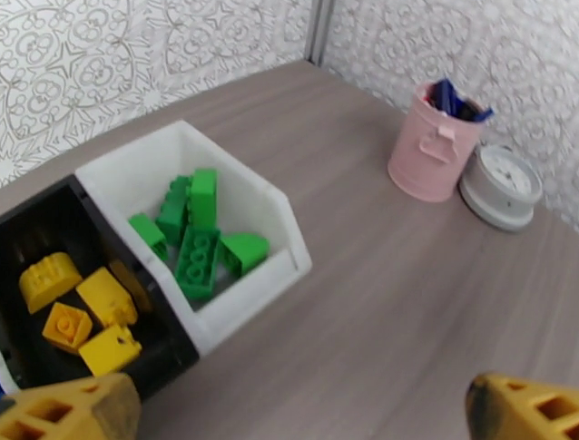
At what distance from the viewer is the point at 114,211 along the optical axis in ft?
0.865

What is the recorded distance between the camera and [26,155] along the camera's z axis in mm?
400

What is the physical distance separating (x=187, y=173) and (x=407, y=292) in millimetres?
244

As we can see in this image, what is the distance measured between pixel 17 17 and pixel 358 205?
0.456 m

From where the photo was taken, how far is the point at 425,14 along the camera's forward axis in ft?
1.750

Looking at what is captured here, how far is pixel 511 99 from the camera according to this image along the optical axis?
1.642ft

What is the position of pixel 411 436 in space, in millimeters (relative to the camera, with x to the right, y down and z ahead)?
(94, 168, 245)

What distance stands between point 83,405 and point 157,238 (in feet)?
0.817

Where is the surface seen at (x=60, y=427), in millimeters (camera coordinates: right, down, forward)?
(-47, 42, 56)

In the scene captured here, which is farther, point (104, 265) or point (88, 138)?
point (88, 138)

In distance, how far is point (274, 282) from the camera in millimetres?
290

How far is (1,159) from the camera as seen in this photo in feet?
1.212

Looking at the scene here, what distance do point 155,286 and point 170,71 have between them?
0.397 m

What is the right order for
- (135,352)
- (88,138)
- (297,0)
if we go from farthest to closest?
(297,0) > (88,138) > (135,352)

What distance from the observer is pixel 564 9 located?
361mm

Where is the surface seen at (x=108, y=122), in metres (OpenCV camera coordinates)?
(-0.259, -0.138, 0.482)

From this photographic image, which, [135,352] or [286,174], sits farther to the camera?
[286,174]

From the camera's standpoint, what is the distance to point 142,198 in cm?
35.2

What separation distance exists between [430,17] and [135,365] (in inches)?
24.75

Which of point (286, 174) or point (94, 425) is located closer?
point (94, 425)

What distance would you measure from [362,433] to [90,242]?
275mm

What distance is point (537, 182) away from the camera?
1.369 feet

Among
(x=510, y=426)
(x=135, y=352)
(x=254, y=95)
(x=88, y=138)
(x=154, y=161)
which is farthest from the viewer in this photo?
(x=254, y=95)
